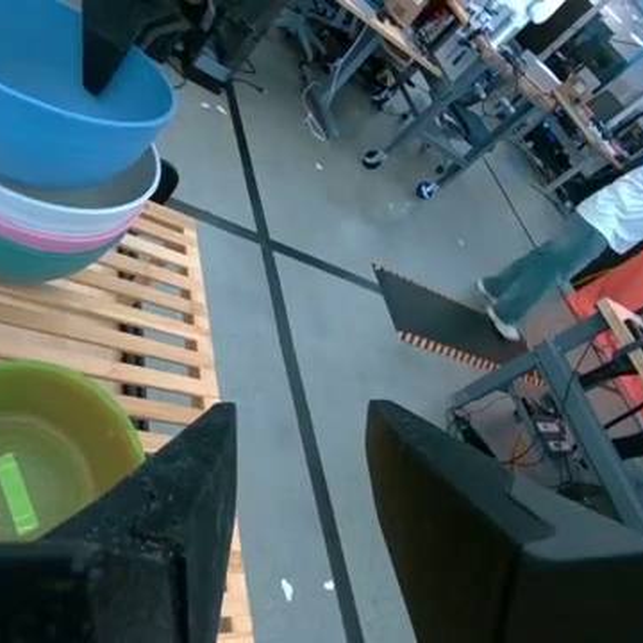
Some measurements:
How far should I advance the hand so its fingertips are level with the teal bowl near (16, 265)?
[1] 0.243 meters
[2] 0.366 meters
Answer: [1]
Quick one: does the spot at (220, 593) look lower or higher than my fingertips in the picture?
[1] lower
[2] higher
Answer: [1]
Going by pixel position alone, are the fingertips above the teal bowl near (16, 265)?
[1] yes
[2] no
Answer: [2]
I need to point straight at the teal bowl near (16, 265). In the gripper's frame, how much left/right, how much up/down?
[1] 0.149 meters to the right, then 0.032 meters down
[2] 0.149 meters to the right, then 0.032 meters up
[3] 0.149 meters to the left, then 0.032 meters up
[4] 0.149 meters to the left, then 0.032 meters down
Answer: [4]
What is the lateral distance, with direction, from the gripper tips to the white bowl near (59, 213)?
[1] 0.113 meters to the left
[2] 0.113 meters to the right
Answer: [1]
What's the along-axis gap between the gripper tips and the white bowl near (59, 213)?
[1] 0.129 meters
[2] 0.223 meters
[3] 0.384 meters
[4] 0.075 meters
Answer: [2]
